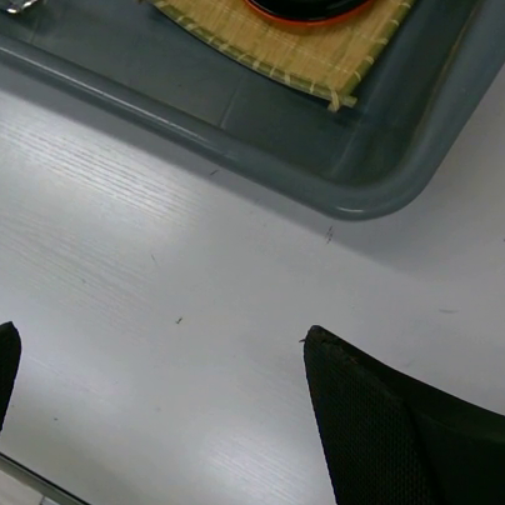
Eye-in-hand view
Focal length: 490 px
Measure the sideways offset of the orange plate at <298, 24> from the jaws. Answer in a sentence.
Taken left-right from the claw, the orange plate at <298, 24> is located 10.3 cm to the right.

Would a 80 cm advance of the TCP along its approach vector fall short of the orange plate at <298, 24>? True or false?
False

